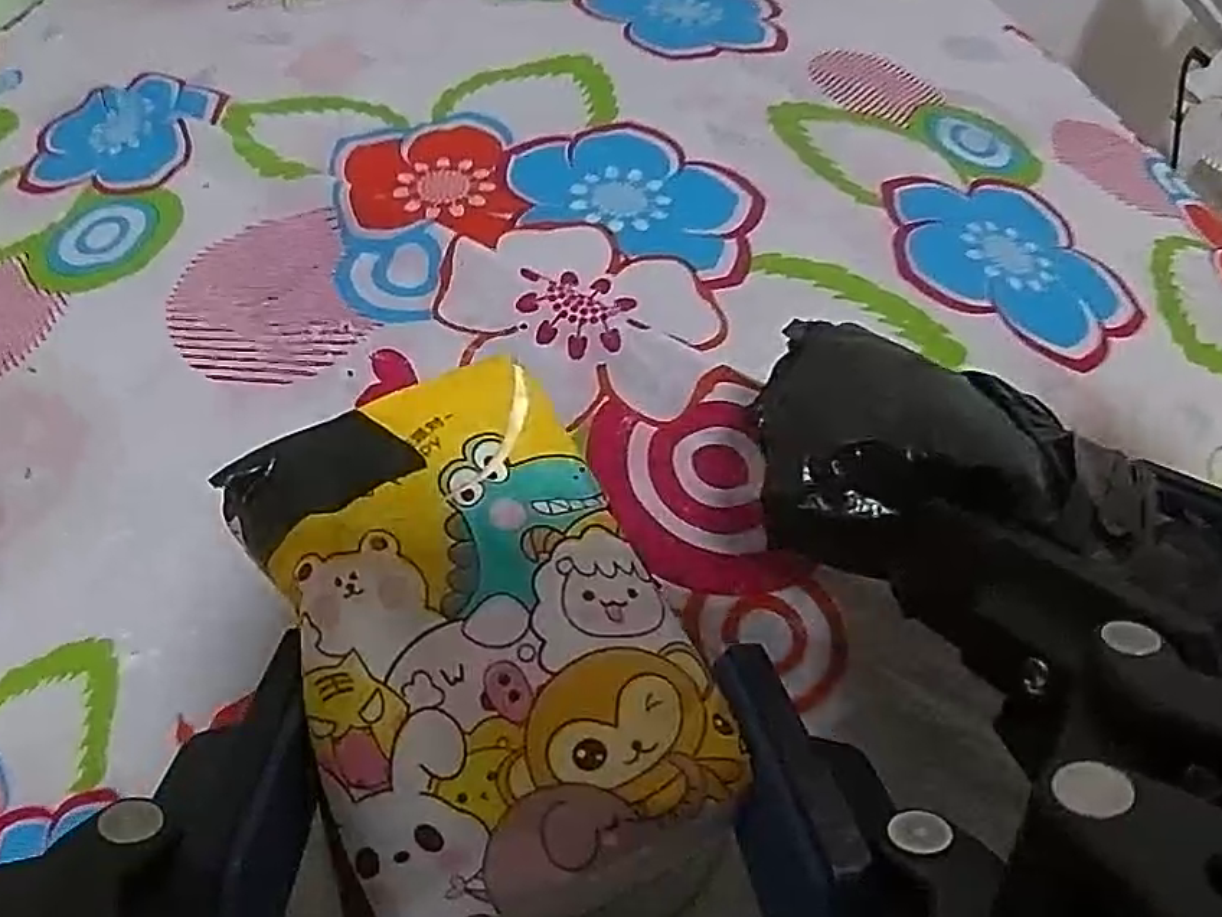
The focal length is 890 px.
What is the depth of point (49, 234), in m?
0.24
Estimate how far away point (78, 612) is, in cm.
15.4
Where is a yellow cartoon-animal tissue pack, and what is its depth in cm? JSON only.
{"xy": [520, 731], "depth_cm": 10.0}
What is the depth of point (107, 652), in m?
0.15
